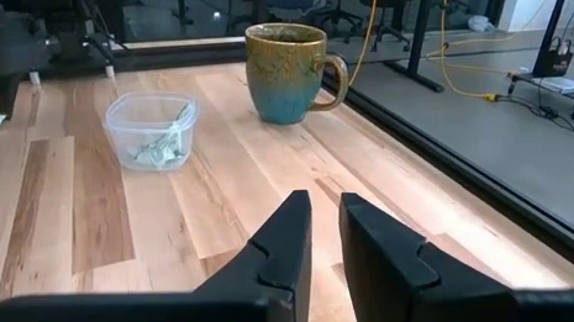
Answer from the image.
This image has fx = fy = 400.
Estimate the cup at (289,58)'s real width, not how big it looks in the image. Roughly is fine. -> 12 centimetres
